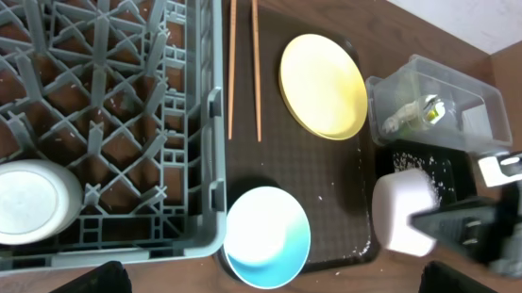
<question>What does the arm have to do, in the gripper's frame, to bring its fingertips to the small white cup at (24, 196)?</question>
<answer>Left by 6.7 inches, down by 1.4 inches and forward by 4.3 inches</answer>
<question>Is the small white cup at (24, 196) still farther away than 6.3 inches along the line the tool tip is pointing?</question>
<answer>No</answer>
